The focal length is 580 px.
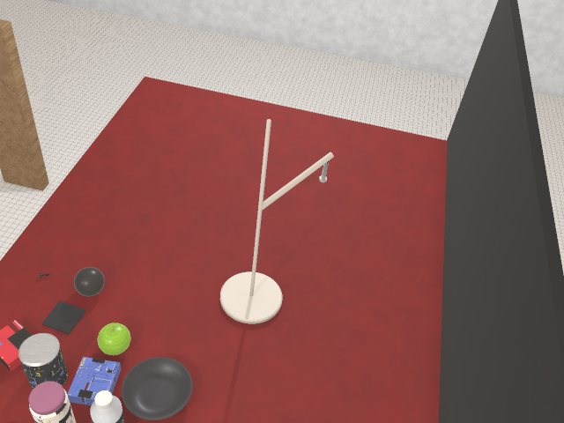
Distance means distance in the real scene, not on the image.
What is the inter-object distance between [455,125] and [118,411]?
1312 millimetres

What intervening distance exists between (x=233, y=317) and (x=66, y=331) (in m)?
0.364

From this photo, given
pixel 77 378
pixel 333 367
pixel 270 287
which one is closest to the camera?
pixel 77 378

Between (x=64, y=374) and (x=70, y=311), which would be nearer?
(x=64, y=374)

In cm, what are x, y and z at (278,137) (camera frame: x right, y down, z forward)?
(-1.0, -23.6, 184.9)

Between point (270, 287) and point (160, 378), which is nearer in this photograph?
point (160, 378)

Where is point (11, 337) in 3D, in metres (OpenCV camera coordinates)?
(-0.562, 0.263, 1.214)

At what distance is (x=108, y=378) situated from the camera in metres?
1.171

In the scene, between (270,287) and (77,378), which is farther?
(270,287)

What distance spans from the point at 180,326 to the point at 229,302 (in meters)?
0.124

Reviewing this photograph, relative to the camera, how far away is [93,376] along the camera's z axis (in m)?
1.171

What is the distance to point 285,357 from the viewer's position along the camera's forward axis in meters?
1.278

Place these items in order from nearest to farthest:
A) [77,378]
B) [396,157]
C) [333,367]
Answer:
1. [77,378]
2. [333,367]
3. [396,157]

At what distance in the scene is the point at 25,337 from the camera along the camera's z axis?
1.219 m

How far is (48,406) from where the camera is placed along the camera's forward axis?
3.259 feet

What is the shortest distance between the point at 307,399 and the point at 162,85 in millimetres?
1221

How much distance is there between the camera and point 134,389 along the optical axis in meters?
1.180

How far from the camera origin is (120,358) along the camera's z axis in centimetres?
123.7

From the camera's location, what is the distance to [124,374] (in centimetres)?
121.0

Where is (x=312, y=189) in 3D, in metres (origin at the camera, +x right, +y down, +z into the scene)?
(0.088, -0.065, 1.686)

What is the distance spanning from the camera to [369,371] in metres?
1.273

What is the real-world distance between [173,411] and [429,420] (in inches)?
20.58

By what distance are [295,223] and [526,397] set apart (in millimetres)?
880
